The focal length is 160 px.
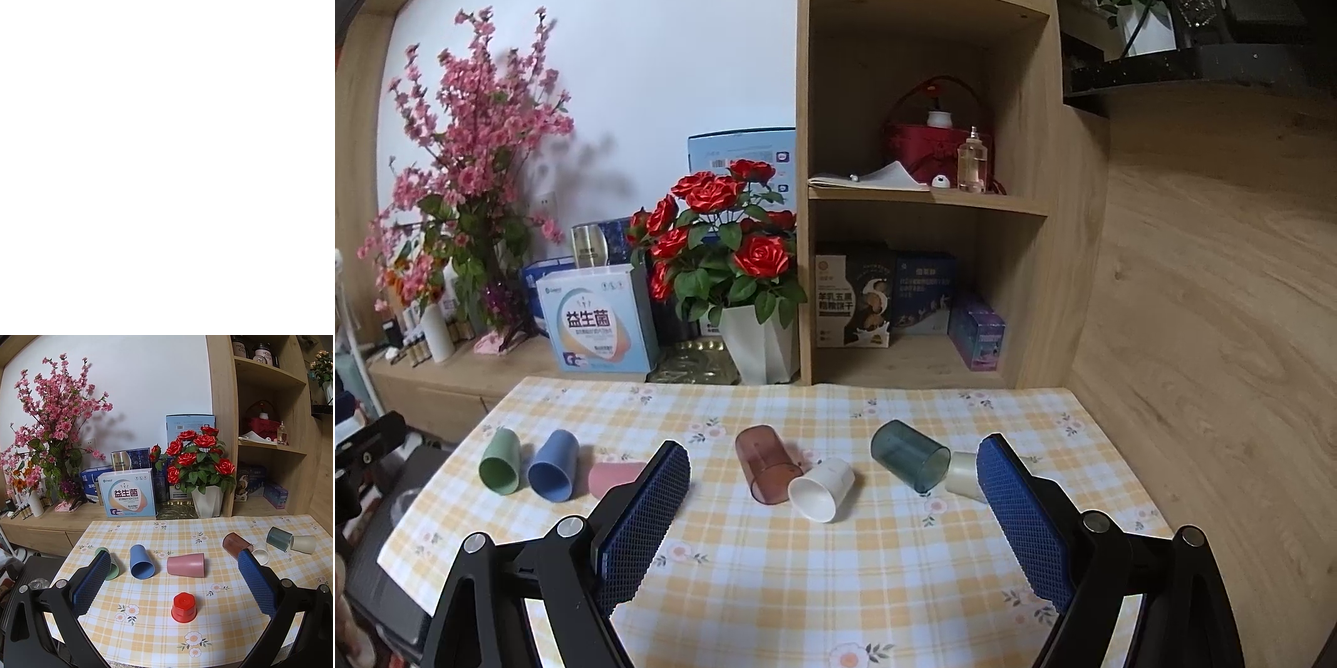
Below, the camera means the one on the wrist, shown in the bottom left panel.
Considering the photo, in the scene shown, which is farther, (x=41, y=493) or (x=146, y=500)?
(x=41, y=493)

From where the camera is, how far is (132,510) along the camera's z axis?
2.634 feet

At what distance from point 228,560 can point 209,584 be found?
0.117 meters

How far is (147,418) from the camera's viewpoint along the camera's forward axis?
0.850 m

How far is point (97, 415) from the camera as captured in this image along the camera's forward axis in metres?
0.852

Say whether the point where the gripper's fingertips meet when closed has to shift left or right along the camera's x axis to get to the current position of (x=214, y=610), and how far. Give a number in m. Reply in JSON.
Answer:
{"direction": "right", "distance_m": 0.112}

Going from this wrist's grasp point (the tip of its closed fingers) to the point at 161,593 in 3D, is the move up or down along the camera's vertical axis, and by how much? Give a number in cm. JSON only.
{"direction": "down", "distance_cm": 21.4}

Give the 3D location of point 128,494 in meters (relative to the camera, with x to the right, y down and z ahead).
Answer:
(-0.186, -0.034, 0.763)

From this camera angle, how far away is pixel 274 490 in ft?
2.585

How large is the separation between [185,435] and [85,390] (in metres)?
0.812

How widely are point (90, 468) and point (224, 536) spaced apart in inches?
37.63

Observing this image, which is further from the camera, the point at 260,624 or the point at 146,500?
the point at 146,500

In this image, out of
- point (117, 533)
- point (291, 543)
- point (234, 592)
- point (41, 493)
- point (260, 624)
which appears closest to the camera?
point (260, 624)

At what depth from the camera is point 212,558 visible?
1.601ft

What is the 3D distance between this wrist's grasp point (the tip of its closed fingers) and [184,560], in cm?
31.5

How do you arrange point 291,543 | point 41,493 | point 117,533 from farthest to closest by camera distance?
point 41,493 > point 117,533 > point 291,543

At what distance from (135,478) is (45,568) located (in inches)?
28.01

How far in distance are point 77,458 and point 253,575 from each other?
43.22 inches

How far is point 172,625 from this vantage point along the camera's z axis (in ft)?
0.946

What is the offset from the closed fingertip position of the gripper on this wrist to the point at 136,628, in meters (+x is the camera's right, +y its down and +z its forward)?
(-0.081, 0.265, 0.154)

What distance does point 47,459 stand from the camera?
2.361ft

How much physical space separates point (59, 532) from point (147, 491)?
595 mm

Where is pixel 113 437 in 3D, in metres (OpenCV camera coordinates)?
(-0.340, -0.408, 0.918)

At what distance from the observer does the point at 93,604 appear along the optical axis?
1.116 ft

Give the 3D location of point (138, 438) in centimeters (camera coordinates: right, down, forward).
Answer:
(-17.5, -38.9, 91.1)

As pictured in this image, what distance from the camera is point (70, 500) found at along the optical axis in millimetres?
978

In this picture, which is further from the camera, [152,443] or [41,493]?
[41,493]
